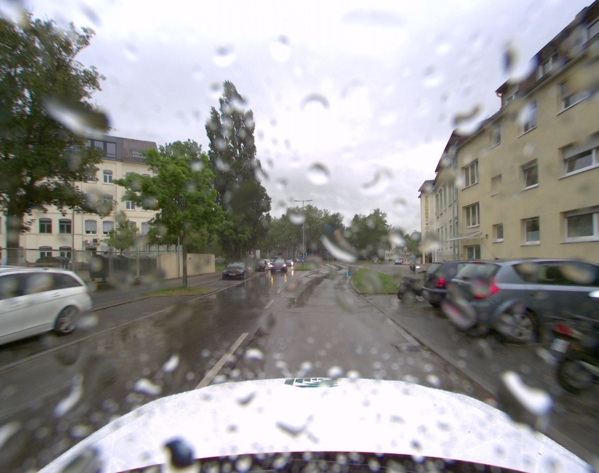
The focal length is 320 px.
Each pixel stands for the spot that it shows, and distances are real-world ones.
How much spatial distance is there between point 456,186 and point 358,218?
49481 mm

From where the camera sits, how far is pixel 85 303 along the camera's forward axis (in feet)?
24.5

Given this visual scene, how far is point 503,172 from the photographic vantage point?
17174mm

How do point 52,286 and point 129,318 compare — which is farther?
point 129,318

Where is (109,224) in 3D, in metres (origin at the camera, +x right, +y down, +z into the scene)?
(-27.43, -1.64, 47.46)

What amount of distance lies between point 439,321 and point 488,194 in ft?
47.4

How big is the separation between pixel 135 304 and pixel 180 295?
2.63m

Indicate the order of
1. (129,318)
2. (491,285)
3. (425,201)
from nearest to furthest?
(491,285) → (129,318) → (425,201)

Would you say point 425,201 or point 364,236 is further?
point 364,236

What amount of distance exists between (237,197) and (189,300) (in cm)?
4552

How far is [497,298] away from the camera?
17.9 ft

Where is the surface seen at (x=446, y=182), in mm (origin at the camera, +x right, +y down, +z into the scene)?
(12928, -4588, 28189)

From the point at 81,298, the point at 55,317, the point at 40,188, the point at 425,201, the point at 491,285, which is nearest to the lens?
the point at 491,285

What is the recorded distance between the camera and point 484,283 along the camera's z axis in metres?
5.66

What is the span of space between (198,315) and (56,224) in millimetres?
46346

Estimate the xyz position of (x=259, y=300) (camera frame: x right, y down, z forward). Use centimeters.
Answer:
(-145, 230, 1161)

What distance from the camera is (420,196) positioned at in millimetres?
59923

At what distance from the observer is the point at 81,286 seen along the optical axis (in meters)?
7.35

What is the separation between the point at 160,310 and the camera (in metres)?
10.1

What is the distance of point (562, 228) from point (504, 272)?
10.4 meters

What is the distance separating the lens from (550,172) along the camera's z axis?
13.8m

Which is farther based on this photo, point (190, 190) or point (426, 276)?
point (190, 190)

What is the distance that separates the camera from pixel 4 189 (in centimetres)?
1517
